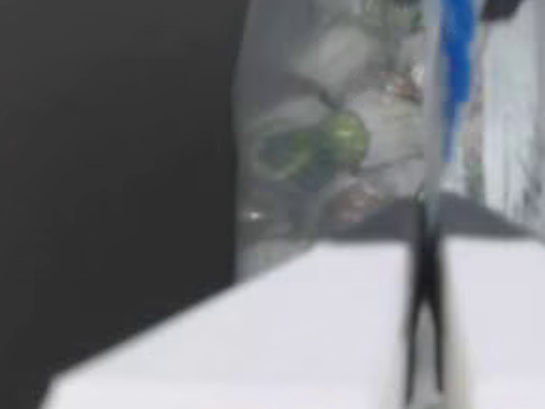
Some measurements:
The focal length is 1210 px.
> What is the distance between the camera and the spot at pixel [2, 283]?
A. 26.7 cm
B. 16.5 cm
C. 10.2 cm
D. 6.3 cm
A.
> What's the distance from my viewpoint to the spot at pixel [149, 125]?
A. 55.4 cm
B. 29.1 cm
B.
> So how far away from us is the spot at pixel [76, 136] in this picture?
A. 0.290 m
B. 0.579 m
A.
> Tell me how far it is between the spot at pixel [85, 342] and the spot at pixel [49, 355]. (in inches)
0.3 in
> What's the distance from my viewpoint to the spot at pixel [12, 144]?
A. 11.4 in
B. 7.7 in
A.
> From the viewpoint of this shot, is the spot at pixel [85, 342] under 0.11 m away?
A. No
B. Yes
A.
